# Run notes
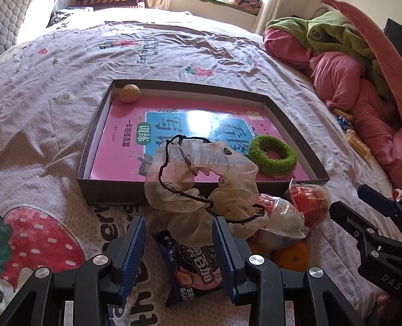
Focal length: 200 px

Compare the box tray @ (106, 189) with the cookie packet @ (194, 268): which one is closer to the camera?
The cookie packet
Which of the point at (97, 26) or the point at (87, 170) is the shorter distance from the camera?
The point at (87, 170)
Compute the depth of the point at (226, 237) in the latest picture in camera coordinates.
Approximately 94 mm
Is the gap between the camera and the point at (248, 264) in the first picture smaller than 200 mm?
Yes
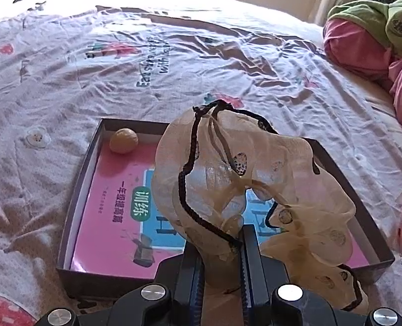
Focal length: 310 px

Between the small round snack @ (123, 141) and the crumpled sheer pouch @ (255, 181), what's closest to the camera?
The crumpled sheer pouch
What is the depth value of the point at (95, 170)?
Approximately 335 mm
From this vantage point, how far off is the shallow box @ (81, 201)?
Approximately 283 mm
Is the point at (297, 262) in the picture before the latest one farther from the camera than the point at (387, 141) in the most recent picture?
No
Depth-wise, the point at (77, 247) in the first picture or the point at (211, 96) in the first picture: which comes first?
The point at (77, 247) in the first picture
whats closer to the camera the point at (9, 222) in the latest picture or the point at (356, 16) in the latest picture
The point at (9, 222) in the latest picture
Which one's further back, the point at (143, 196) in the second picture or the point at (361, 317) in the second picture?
The point at (143, 196) in the second picture
